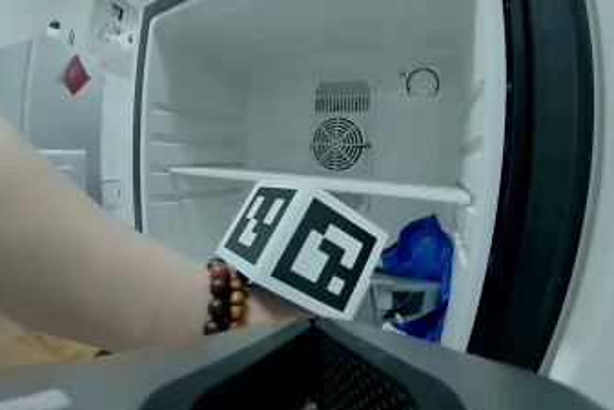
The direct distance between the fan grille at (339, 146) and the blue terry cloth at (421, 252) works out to 20.6 centimetres.
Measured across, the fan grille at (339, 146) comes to 8.1 centimetres.
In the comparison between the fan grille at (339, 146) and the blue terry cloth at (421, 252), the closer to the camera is the blue terry cloth.
